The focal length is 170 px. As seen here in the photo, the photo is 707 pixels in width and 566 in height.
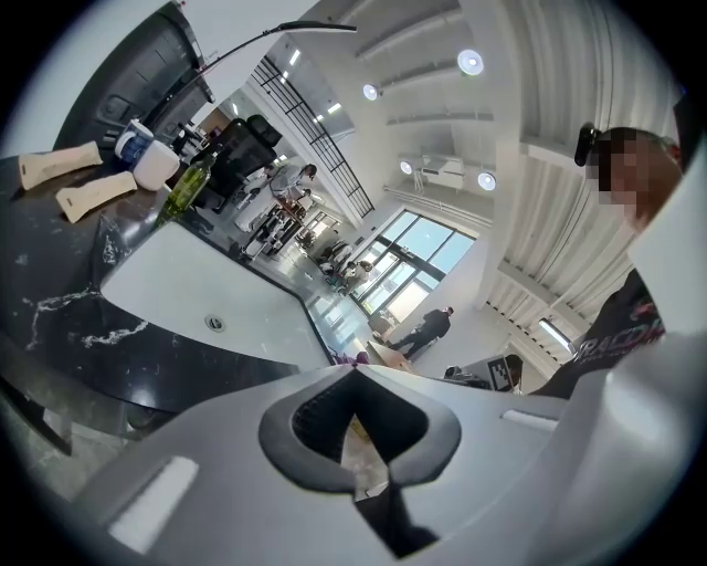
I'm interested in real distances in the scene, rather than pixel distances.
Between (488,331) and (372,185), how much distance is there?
19.986 feet

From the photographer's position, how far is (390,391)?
0.234 ft

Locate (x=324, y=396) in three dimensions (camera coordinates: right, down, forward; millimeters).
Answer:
(-14, 56, 72)

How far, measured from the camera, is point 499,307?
312.9cm

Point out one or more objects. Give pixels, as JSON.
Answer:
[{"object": "sink", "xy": [167, 276]}]

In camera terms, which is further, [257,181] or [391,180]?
[391,180]

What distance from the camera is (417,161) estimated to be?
4.734 meters

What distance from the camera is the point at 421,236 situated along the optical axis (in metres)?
5.263

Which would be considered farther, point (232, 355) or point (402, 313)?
point (402, 313)

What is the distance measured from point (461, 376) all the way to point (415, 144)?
648.4 cm

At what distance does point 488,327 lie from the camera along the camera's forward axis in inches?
124.13

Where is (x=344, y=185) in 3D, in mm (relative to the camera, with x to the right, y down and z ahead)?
(-336, -3519, 5511)

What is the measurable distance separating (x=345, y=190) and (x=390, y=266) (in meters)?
3.262

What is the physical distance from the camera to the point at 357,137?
4292 mm

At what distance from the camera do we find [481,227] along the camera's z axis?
391.4 cm

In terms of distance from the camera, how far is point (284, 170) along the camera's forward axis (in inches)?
85.92

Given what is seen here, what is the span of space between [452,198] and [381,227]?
259.2 centimetres

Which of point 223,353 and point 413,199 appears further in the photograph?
point 413,199
